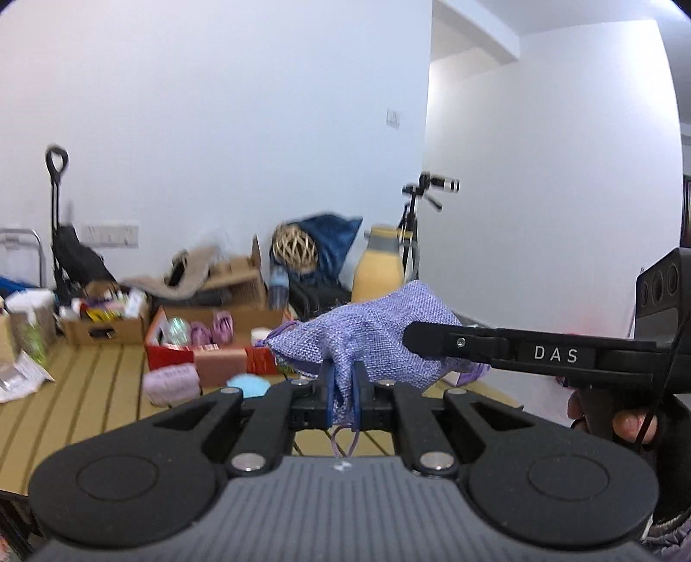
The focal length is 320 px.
please estimate depth for the pink sponge block seen at column 220, row 365
Tell me briefly.
=> About 53 cm from the camera.
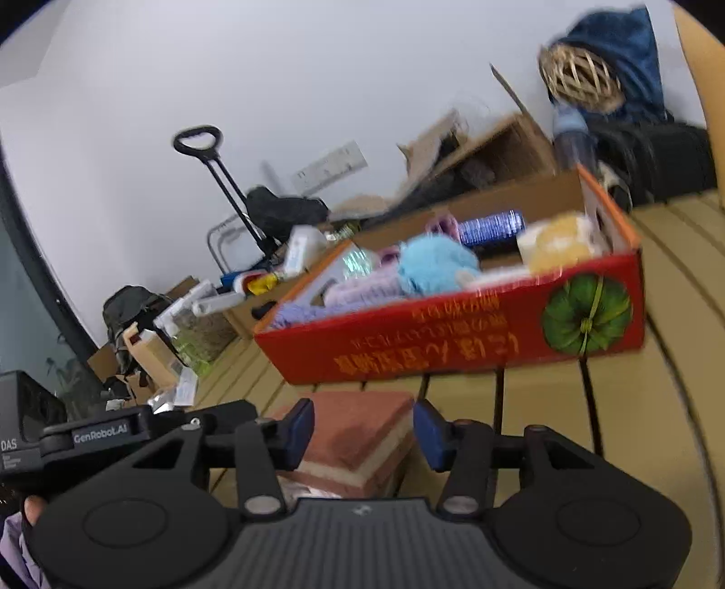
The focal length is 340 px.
please estimate depth for the red box seen at column 453, row 344
Tell me briefly.
=> About 21 cm from the camera.
